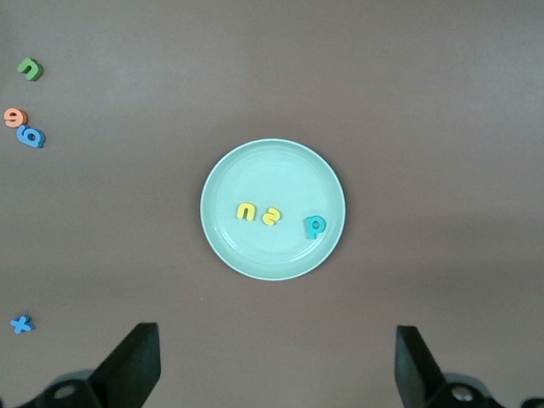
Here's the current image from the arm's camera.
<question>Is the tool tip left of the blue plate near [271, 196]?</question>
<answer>No.</answer>
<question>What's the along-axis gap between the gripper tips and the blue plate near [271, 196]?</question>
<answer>~40.9cm.</answer>
